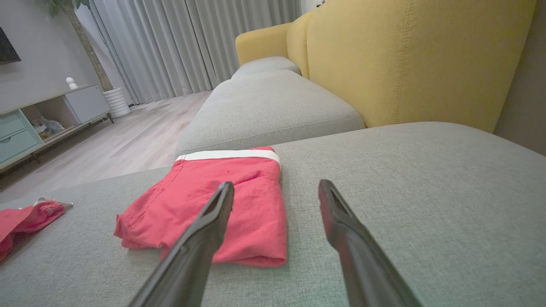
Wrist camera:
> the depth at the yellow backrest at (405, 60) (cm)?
The depth is 44.4 centimetres.
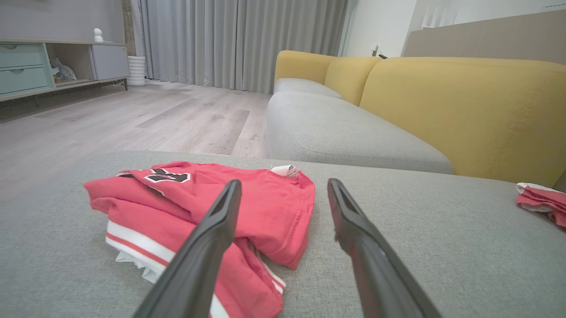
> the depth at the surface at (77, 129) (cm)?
The depth is 132.0 centimetres.
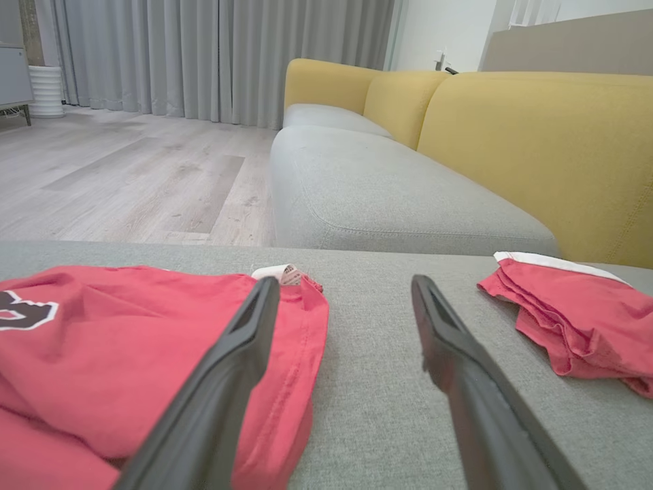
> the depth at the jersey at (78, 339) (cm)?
The depth is 16.7 centimetres.
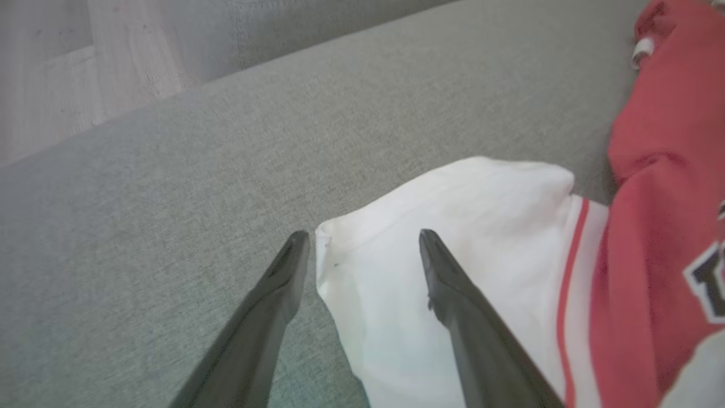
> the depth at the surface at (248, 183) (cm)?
The depth is 15.1 centimetres.
